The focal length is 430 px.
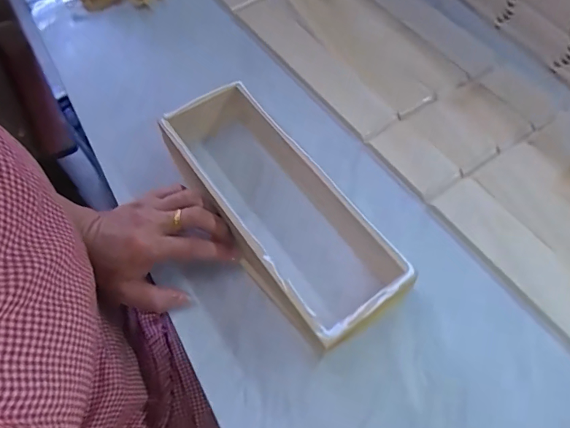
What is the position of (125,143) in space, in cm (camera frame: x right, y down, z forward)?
(-18.2, -8.1, 49.1)

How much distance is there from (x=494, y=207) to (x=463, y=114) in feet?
0.415

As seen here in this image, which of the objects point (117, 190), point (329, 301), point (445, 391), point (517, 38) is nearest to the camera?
point (445, 391)

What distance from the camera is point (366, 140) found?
0.493 m

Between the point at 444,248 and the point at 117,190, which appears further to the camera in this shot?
the point at 117,190

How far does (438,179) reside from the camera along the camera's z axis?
0.467 m

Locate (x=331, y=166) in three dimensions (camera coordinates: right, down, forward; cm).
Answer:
(5.1, -5.1, 46.8)

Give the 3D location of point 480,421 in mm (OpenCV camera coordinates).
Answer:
(163, 172, 358)

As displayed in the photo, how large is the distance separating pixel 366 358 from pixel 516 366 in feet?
0.423

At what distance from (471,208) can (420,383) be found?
0.188 metres

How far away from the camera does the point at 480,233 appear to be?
44.4 cm

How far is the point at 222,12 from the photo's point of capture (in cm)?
60.4

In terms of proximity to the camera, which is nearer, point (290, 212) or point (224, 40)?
point (290, 212)

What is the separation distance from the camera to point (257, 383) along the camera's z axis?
1.228 feet

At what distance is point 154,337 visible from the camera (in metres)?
0.469

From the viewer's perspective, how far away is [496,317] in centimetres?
38.9

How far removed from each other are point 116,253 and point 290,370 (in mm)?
188

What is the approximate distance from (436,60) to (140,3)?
41.0 cm

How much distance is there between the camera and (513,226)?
44.1cm

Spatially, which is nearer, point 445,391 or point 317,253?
point 445,391

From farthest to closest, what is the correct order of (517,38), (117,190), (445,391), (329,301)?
(517,38), (117,190), (329,301), (445,391)

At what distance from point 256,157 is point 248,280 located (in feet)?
0.485

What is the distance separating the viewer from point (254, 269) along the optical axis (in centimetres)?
40.1
